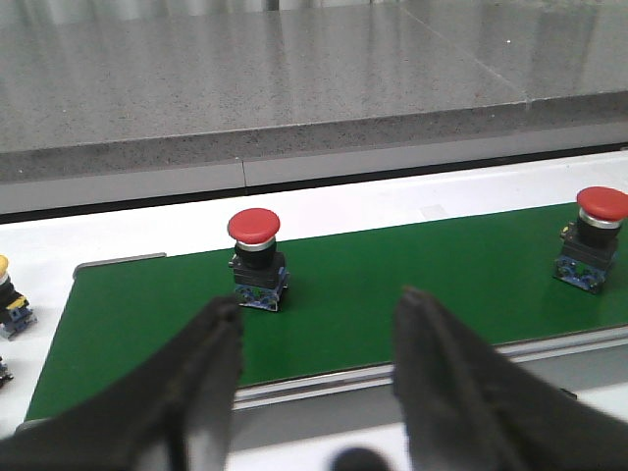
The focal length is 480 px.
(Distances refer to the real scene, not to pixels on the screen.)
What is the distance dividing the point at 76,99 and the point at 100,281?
376 mm

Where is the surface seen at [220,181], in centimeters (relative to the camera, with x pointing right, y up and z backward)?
(-12.3, 4.3, -62.7)

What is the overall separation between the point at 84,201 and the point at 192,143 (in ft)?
0.535

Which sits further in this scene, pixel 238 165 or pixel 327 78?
pixel 327 78

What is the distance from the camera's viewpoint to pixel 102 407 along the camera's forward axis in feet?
0.230

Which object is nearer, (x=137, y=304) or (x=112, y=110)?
(x=137, y=304)

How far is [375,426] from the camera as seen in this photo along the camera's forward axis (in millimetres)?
364

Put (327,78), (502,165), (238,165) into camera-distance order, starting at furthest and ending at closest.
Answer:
1. (327,78)
2. (502,165)
3. (238,165)

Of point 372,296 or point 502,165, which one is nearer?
point 372,296

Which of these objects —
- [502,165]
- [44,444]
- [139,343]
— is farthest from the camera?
[502,165]

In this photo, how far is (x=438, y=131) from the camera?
0.622m

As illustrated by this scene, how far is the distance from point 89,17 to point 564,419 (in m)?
1.221

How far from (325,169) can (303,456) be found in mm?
375

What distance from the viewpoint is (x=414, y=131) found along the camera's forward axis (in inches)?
24.28

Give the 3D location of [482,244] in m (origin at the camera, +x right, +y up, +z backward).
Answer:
(0.149, -0.028, -0.429)

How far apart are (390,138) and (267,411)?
0.372 m

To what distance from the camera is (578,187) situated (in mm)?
622

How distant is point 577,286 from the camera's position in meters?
0.378

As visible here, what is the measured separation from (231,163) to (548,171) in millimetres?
425

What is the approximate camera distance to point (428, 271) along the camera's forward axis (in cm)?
40.4

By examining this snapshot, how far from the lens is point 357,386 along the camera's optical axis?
332mm

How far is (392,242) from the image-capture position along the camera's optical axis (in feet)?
1.433

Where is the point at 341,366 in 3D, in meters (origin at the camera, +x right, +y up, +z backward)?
(0.018, -0.103, -0.326)
